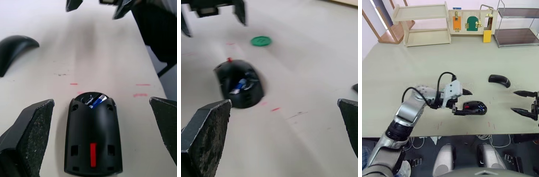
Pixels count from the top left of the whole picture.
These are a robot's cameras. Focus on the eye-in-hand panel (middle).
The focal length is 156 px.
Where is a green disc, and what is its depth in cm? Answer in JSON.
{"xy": [260, 40], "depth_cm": 35.1}
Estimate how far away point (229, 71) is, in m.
0.23
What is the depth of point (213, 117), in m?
0.07
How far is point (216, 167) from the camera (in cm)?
7.3
